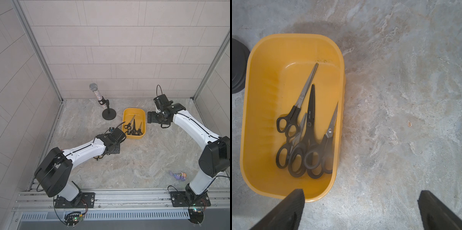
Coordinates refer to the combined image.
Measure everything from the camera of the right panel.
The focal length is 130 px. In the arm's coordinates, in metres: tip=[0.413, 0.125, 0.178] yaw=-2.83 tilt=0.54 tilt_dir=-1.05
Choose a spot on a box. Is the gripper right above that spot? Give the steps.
Box: at (261, 99)
Spot straight below the gripper: (371, 154)
Error right in the picture: about -0.205 m
Error up in the picture: about 0.098 m
Picture right, in the arm's axes = (cos(yaw), sin(yaw)) = (cos(-2.83), sin(-2.83)) = (-0.952, -0.307)
Picture up, in the arm's axes = (-sin(yaw), cos(yaw)) = (0.307, -0.952)
Move = error right * picture right + error up * picture up = -0.205 * (-0.952, -0.307) + 0.098 * (0.307, -0.952) = (0.225, -0.030) m
New position = tip + move = (0.413, 0.125) + (0.225, -0.030) = (0.638, 0.095) m
Distance to move = sqrt(0.225^2 + (-0.030)^2) = 0.227 m
Lined up (within 0.02 m)? 0.227 >= 0.02, so no
